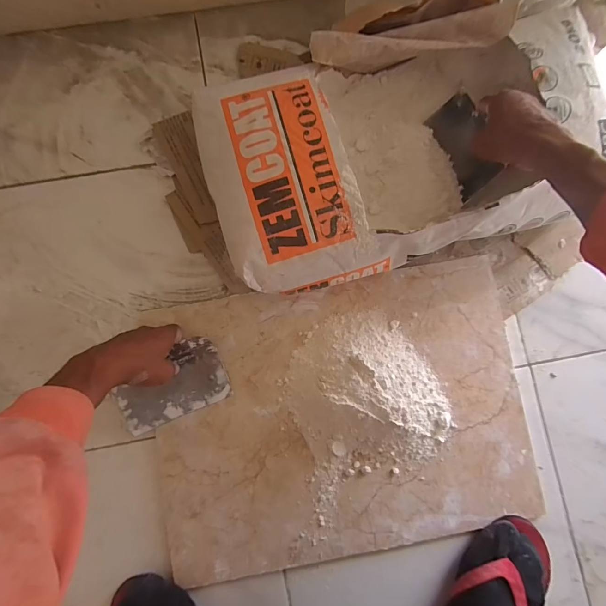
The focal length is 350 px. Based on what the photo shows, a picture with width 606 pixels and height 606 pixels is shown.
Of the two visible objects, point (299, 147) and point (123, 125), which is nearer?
point (299, 147)

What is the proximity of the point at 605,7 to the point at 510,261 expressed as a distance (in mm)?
479

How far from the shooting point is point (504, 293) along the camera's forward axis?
1.712 feet

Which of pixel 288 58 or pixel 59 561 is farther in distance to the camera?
pixel 288 58

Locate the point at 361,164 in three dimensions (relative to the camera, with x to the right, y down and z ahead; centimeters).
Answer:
(8.8, -20.5, 51.7)

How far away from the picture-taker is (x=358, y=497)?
48.0 centimetres

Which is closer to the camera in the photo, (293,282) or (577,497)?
(293,282)

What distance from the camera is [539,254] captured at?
1.756 ft

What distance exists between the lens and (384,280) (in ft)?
1.67

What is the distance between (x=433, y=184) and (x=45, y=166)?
1.914 feet

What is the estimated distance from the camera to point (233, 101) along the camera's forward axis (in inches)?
16.33

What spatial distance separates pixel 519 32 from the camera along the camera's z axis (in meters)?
0.43

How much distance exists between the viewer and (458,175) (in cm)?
47.9

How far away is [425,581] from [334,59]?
2.229ft

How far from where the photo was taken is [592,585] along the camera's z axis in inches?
18.82

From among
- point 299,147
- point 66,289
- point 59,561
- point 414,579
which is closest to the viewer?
point 59,561

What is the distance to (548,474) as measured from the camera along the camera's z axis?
49.5 cm

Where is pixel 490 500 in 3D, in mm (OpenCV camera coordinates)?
(261, 274, 482)

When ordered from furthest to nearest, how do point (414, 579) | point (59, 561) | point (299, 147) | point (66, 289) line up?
point (66, 289)
point (414, 579)
point (299, 147)
point (59, 561)

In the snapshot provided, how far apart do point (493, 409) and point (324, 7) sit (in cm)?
68.6

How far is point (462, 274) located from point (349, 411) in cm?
26.0

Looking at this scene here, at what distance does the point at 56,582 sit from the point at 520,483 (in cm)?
53.6

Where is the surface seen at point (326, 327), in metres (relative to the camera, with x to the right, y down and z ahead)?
(0.034, 0.035, 0.497)
